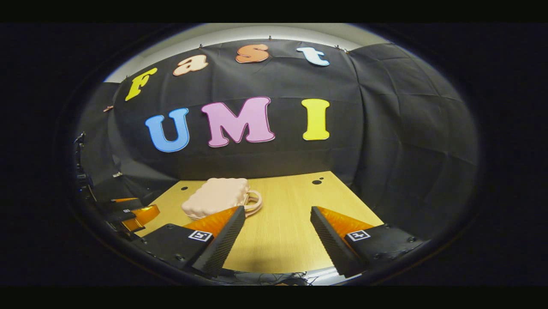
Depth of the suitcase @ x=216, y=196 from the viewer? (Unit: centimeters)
46.5 centimeters
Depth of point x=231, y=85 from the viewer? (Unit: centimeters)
59.7 centimeters
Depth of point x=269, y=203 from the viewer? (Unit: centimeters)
59.9 centimeters
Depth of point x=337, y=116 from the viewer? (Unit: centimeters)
73.5 centimeters
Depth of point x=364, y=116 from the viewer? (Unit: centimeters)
74.8 centimeters
